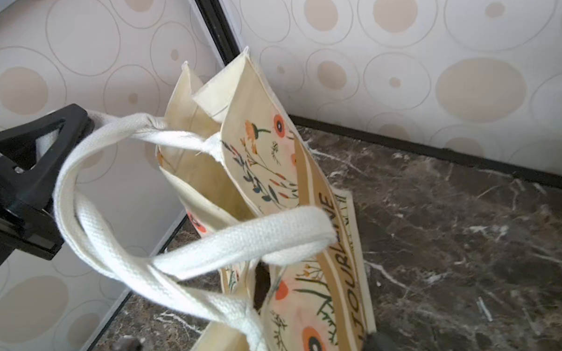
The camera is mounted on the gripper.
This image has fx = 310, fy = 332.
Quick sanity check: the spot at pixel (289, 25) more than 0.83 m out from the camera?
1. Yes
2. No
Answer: 2
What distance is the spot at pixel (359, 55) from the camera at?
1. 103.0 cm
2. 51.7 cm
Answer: 2
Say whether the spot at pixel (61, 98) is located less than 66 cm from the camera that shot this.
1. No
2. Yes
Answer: 2
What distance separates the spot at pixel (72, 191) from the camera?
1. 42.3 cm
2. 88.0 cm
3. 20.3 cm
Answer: 3
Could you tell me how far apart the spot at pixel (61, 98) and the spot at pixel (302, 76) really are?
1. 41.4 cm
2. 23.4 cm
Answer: 1
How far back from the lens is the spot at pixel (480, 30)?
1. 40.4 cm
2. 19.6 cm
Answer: 1
